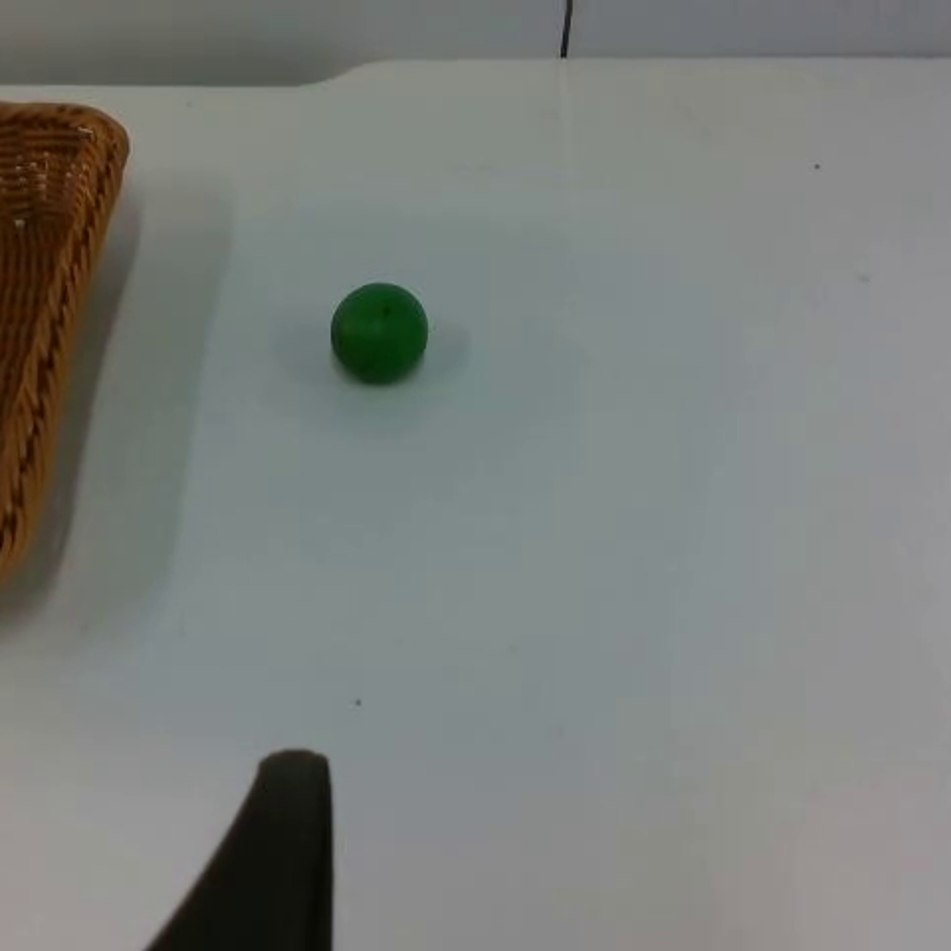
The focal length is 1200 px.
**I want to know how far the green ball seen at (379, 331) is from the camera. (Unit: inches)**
It's roughly 20.9 in from the lens.

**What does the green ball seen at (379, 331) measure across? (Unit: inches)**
I'd estimate 1.7 in.

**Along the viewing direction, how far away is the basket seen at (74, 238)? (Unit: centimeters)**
It's roughly 53.0 cm from the lens.

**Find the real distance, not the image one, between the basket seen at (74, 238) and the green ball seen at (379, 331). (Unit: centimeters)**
Looks like 13.9 cm.

